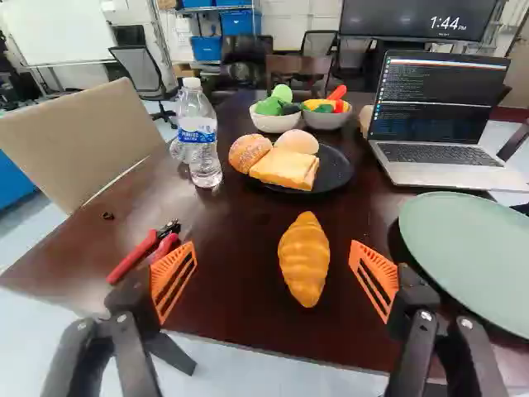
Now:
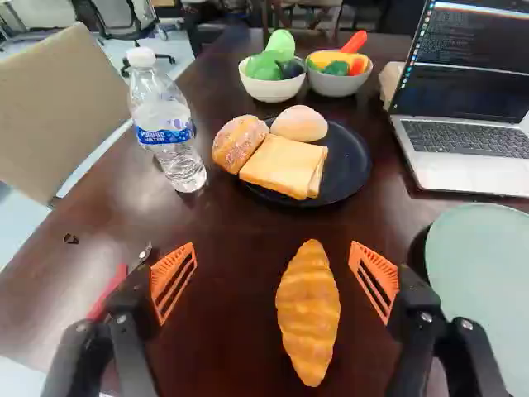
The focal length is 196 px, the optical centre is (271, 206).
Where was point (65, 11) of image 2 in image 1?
[99, 77]
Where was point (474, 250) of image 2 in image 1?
[443, 223]
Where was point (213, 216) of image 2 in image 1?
[227, 202]
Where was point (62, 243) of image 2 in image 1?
[100, 219]
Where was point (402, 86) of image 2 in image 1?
[375, 118]
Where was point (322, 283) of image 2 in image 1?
[315, 232]
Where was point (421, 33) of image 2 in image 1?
[383, 80]
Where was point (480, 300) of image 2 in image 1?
[451, 256]
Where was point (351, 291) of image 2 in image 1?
[341, 251]
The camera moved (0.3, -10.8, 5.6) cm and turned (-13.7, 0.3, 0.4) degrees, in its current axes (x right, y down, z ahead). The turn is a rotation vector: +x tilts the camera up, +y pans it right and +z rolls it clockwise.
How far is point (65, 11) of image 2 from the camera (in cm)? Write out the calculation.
Match in image 1: (99, 77)
Lens distortion: too large to triangulate
Estimated depth ≈ 291.0 cm
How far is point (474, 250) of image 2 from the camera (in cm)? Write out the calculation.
Match in image 1: (443, 223)
Lens distortion: too large to triangulate
Estimated depth ≈ 25.6 cm
